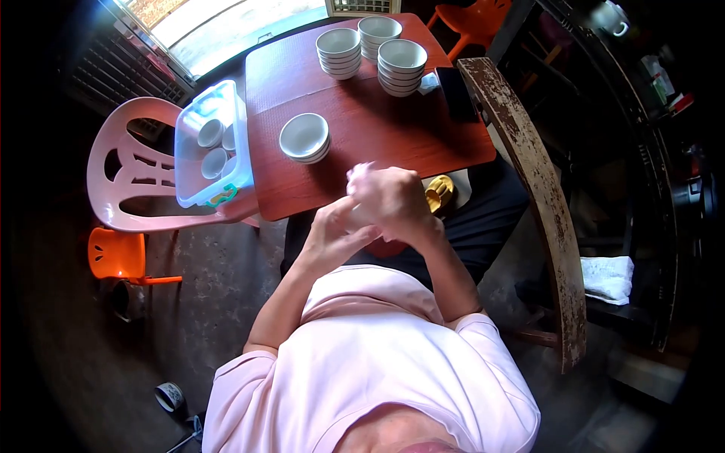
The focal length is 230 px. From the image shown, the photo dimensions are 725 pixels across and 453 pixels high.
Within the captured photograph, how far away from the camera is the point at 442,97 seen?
0.50 metres

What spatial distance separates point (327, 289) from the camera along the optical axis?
41.3cm

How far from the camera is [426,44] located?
0.51 metres

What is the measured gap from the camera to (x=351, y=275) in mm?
432

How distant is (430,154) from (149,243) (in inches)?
69.34

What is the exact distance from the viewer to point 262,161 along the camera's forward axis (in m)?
0.51

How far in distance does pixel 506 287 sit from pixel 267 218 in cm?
115.3

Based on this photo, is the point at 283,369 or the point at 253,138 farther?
the point at 253,138

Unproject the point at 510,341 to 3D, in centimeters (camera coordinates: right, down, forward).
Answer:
(78.4, 61.7, 93.1)

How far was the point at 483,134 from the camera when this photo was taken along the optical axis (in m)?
0.49

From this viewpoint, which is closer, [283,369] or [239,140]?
[283,369]

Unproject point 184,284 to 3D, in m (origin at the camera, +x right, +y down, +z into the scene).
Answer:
(-1.064, 0.357, 1.049)

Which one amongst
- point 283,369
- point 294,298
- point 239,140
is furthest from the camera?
point 239,140

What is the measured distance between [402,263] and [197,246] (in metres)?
1.18

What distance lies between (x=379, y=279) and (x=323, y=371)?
21.8 cm

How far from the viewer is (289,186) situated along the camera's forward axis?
50.3 cm

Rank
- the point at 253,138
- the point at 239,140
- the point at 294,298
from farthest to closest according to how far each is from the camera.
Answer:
the point at 253,138 > the point at 239,140 > the point at 294,298

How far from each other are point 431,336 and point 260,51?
861 mm

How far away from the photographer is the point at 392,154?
0.49m

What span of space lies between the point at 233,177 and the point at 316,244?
1.053 ft

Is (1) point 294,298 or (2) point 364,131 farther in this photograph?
(2) point 364,131

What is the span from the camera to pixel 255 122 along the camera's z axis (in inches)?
20.48

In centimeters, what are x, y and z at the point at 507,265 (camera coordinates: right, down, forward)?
(75.9, 21.5, 104.1)
